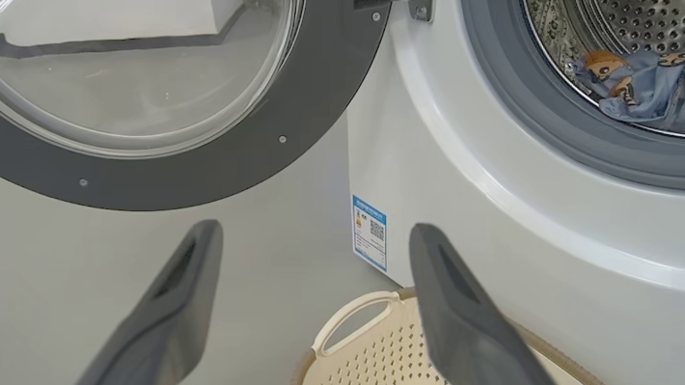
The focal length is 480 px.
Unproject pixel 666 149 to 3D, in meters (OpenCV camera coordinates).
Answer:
(0.240, -0.033, 0.369)

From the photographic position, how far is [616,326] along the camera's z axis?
43.1cm

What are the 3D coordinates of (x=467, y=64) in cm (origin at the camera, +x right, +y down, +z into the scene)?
(11.5, -11.8, 44.1)

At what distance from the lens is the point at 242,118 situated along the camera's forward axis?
43.9 centimetres

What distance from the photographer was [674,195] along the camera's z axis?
0.367m

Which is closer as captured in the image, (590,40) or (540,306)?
(540,306)

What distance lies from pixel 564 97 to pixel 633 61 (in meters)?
0.086

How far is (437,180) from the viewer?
0.516 metres

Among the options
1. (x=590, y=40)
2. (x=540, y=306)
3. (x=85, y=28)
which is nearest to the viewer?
(x=85, y=28)

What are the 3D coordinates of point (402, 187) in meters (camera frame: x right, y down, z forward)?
(0.070, -0.006, 0.566)

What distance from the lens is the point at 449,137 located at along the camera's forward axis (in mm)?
488

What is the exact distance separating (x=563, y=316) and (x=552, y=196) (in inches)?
4.63

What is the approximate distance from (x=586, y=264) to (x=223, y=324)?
1.443 feet

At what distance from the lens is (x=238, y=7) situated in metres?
0.368

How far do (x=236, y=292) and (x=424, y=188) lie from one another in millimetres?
319

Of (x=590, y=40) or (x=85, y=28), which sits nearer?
(x=85, y=28)

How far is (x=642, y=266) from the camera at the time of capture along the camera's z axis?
39.9cm

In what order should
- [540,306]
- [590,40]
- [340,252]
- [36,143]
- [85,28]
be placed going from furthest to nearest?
[340,252] → [590,40] → [540,306] → [36,143] → [85,28]

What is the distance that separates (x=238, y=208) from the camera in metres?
0.837

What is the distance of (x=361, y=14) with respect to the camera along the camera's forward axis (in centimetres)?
41.8

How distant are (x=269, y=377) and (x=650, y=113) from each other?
18.86 inches

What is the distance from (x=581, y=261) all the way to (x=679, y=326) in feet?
0.265

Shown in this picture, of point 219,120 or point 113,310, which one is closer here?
point 219,120
